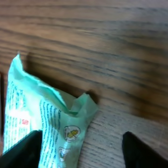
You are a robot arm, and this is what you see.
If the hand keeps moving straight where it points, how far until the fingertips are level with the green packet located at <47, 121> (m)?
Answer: 0.009 metres
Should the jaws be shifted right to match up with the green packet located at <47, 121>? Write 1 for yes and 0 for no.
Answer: 0
